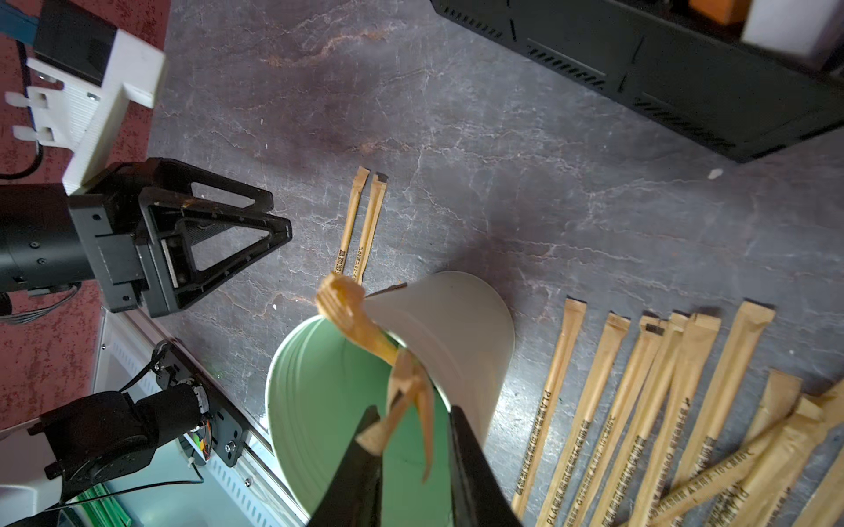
(1) tool tip to the tan strip at (576, 308), distance please
(in m)
Solution: 0.182 metres
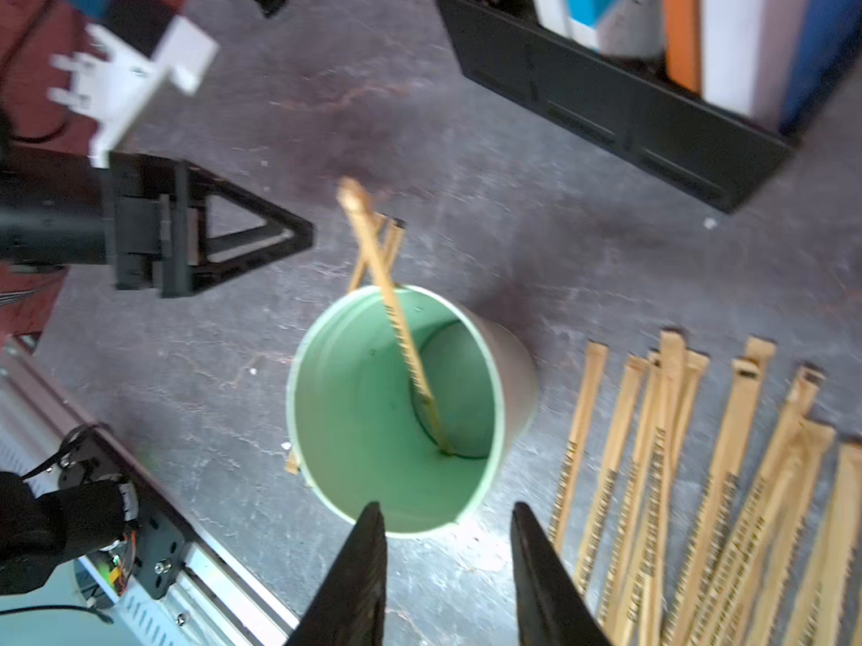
(2) tool tip to the mint-green cup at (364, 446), distance please
(in m)
Solution: 0.143 metres
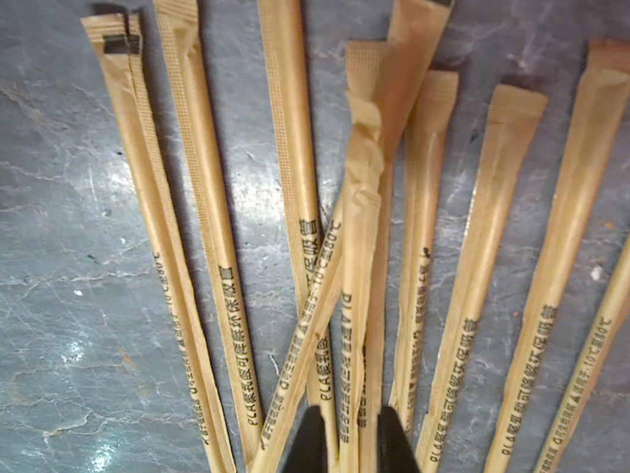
(3) tool tip to the tan strip at (112, 33), distance please
(in m)
Solution: 0.120 metres
